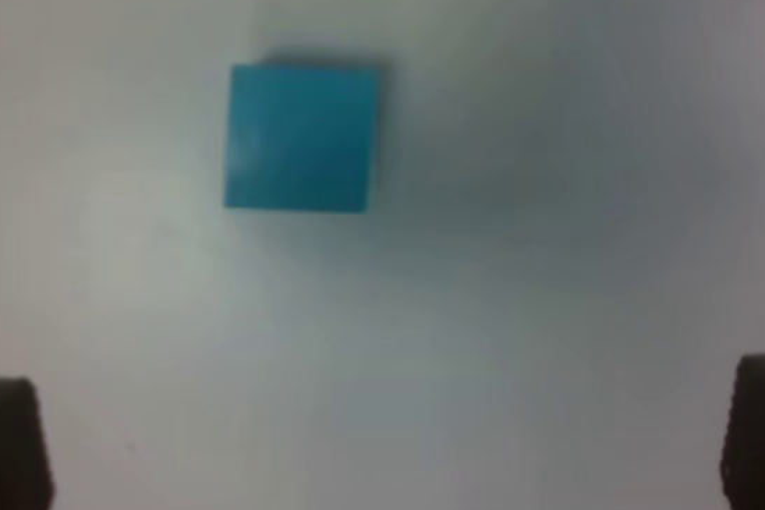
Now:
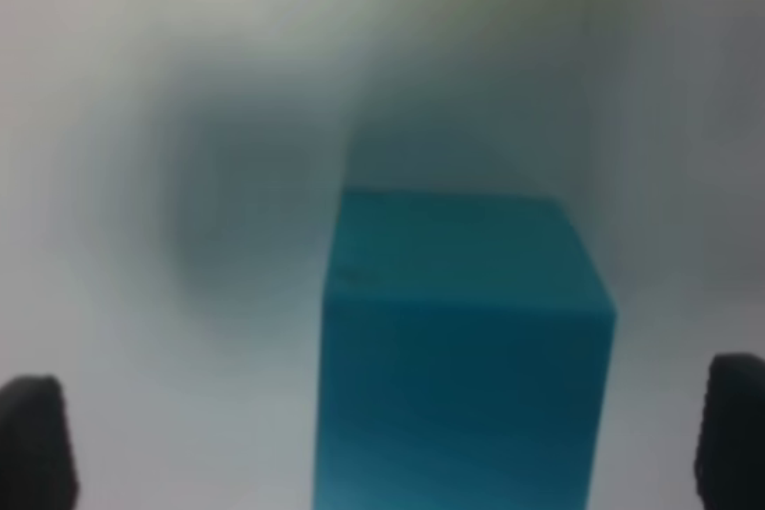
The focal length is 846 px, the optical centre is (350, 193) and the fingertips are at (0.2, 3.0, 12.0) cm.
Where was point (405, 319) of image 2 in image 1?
[275, 85]
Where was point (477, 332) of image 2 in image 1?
[311, 92]
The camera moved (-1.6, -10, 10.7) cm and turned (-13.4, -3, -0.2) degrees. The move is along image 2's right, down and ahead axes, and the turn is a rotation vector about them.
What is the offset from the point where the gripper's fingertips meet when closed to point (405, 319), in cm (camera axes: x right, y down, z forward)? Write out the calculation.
In image 1: (275, 85)
Lens distortion: small
Without the rotation = (275, 85) rotated by (13.4, 3, 0.2) degrees = (317, -126)
Disparity in y = -126 − 319 = -445 px
Pixels from centre = -126 − 193 = -319 px
Depth = (focal length × move down − pixels from centre × move ahead) / disparity = (846 × (-10) − (-319) × 10.7) / (-445) = (-8460 − (-3413.3)) / (-445) = -5046.7 / (-445) = 11.3 cm
Right of the camera = (x − centre x) × depth / focal length = (405 − 350) × 11.3 / 846 = 0.7 cm
Down from the camera = (y − centre y) × depth / focal length = (319 − 193) × 11.3 / 846 = 1.7 cm
From the fingertips = (right, down, depth) − fingertips = (0.7, 1.7, 11.3) − (0.2, 3.0, 12.0) = (0.5, -1.3, -0.7) cm
Would the fingertips close on that exact spot? maybe
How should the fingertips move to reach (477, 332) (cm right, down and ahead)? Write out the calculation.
In image 1: (311, 92)
Lens distortion: small
Without the rotation = (311, 92) rotated by (13.4, 3, 0.2) degrees = (355, -118)
Disparity in y = -118 − 332 = -450 px
Pixels from centre = -118 − 193 = -311 px
Depth = (focal length × move down − pixels from centre × move ahead) / disparity = (846 × (-10) − (-311) × 10.7) / (-450) = (-8460 − (-3327.7)) / (-450) = -5132.3 / (-450) = 11.4 cm
Right of the camera = (x − centre x) × depth / focal length = (477 − 350) × 11.4 / 846 = 1.7 cm
Down from the camera = (y − centre y) × depth / focal length = (332 − 193) × 11.4 / 846 = 1.9 cm
From the fingertips = (right, down, depth) − fingertips = (1.7, 1.9, 11.4) − (0.2, 3.0, 12.0) = (1.5, -1.1, -0.6) cm
Would the fingertips close on that exact spot? maybe
